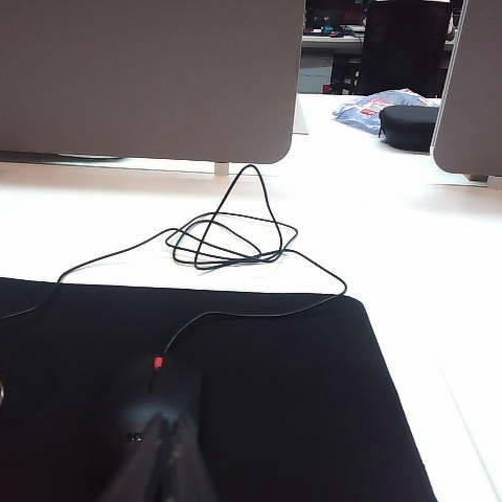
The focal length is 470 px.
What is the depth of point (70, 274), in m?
0.458
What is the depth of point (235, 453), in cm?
27.5
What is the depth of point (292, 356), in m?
0.353
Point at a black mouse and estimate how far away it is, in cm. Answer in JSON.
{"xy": [154, 384], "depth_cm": 28.4}
